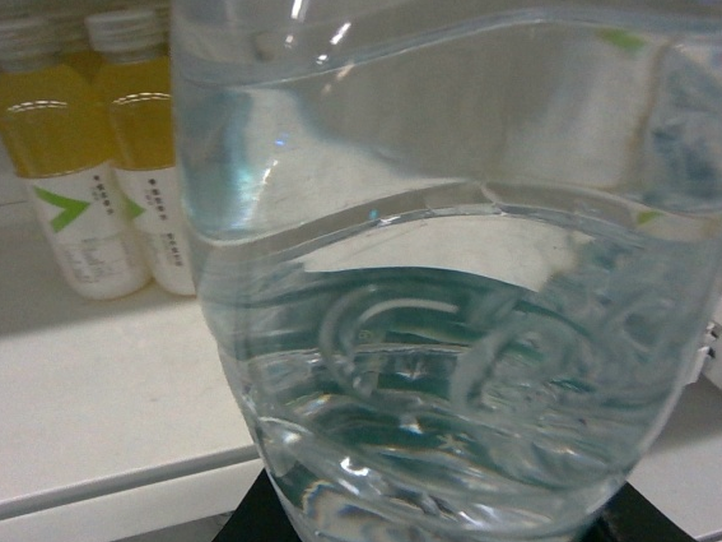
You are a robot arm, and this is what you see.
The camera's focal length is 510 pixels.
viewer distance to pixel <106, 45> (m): 0.317
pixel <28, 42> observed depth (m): 0.330
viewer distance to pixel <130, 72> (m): 0.317
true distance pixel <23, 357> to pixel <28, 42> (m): 0.206
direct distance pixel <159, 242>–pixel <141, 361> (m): 0.082
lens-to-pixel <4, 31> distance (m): 0.322
